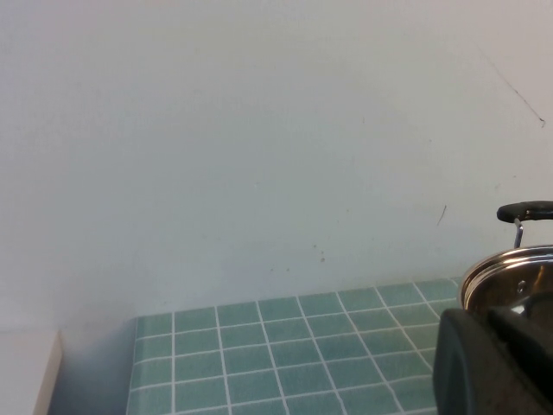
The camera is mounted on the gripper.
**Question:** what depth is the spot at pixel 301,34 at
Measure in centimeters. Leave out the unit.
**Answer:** 50.1

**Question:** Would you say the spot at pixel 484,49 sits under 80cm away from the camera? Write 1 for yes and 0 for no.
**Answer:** 1

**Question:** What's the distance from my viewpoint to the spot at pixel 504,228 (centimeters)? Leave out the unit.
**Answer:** 64.0

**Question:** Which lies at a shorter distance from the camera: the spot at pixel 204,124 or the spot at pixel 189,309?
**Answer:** spot at pixel 204,124

